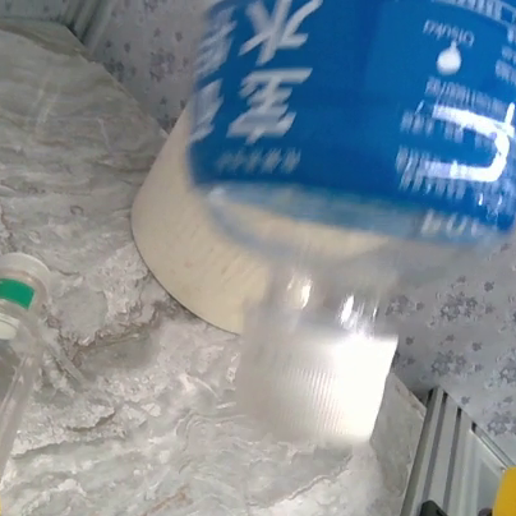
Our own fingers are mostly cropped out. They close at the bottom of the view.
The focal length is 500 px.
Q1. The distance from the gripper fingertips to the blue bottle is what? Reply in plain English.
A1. About 70 mm straight-line.

